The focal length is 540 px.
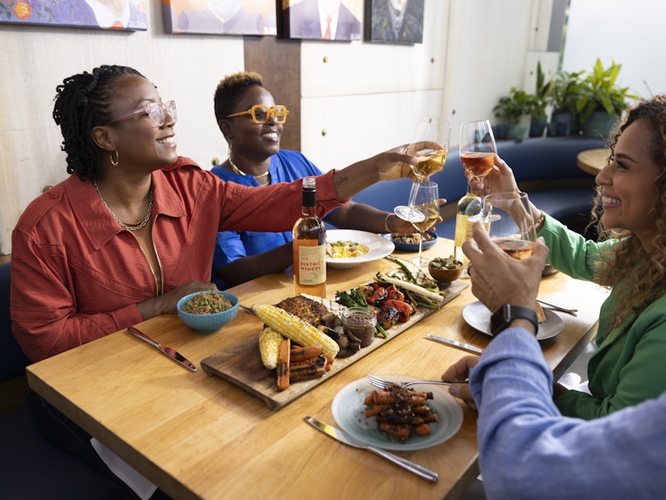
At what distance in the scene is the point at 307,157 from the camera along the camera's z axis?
3.95 meters

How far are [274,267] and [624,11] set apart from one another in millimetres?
5993

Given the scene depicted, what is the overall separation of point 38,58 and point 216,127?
3.41 feet

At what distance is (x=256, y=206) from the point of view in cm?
237

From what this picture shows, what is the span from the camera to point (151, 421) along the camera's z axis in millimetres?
1280

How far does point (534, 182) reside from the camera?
5.76m

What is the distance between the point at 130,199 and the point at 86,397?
957 millimetres

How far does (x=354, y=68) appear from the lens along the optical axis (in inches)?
163

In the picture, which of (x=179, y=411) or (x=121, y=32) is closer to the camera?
(x=179, y=411)

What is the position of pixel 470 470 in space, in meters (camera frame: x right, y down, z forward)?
(0.30, 0.47, 1.15)

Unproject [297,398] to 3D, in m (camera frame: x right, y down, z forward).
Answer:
(-0.09, 0.37, 1.36)

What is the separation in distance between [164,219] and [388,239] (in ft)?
3.29

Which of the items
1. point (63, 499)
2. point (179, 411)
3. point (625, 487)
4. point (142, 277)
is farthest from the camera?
point (142, 277)

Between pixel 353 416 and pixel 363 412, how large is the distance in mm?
29

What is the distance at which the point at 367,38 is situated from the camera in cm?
413

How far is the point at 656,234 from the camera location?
1464 mm

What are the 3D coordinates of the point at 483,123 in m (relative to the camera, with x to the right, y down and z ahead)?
(0.58, -0.49, 2.07)

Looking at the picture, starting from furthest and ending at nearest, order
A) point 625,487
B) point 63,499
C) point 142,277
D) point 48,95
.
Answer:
point 48,95, point 142,277, point 63,499, point 625,487

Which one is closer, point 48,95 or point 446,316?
point 446,316

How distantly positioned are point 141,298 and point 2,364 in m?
0.60

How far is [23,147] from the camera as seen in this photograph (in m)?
2.44

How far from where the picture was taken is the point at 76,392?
1.40 metres
